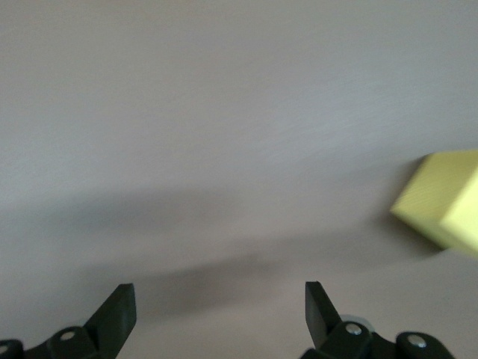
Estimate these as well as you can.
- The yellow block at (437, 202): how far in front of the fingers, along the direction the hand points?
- About 4.1 centimeters
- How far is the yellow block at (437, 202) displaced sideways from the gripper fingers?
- Right by 14.9 centimeters
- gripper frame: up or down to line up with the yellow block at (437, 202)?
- Up
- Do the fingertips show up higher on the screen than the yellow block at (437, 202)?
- No
